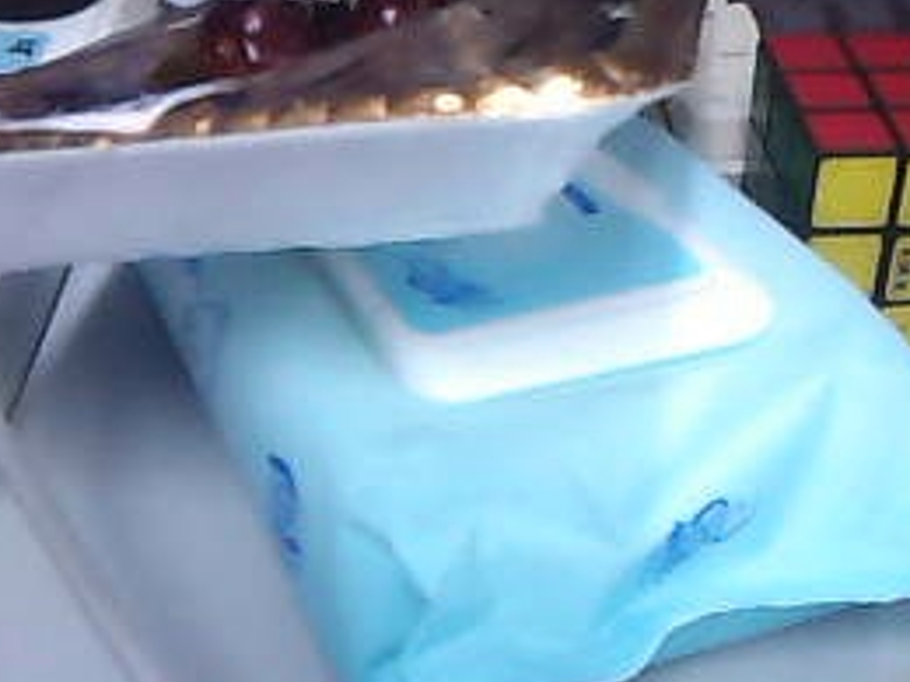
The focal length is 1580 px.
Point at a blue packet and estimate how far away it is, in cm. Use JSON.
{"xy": [509, 550], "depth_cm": 23.9}
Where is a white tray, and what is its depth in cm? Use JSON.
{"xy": [400, 180], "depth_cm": 21.7}
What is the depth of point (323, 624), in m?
0.257
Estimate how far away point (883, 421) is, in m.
0.264
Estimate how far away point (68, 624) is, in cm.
28.5
